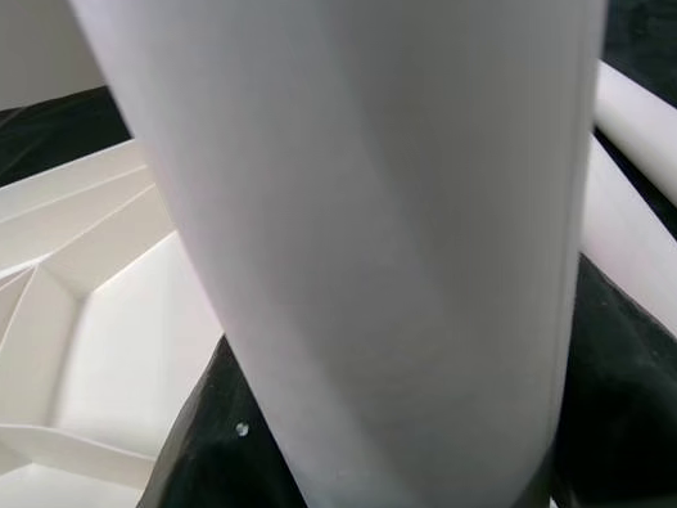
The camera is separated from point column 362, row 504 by 0.061 m.
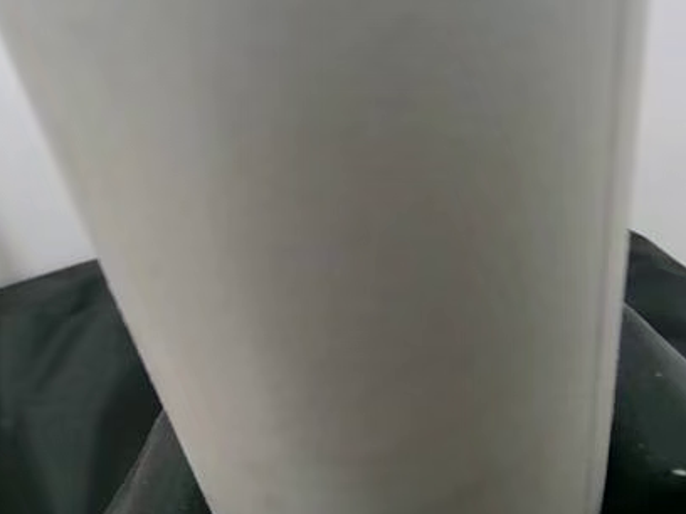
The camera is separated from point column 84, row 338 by 0.433 m.
